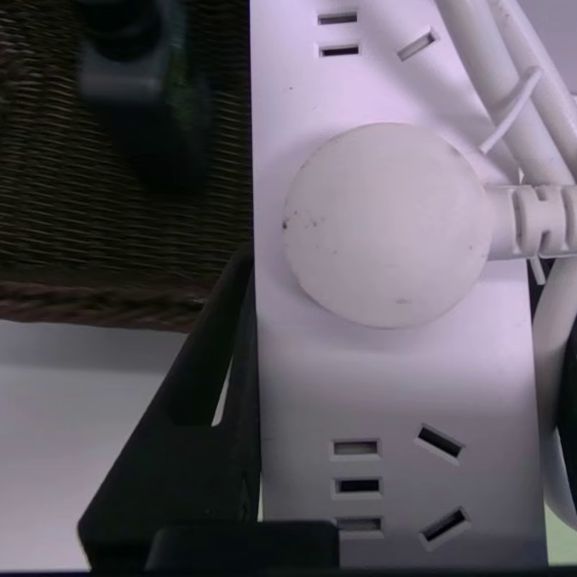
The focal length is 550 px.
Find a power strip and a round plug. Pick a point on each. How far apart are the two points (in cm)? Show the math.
Power strip: at (390, 373), depth ≈ 10.1 cm
Round plug: at (383, 223), depth ≈ 8.5 cm
Gap across the image ≈ 2.6 cm
Depth gap = 10.1 - 8.5 = 1.6 cm
Distance = √(gap across the image² + depth gap²) = √(2.6² + 1.6²) = 3.1 cm
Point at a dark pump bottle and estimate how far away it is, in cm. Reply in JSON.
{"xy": [141, 73], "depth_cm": 23.7}
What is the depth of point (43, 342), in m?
0.31
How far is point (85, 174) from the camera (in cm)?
33.3
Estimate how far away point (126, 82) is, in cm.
23.7
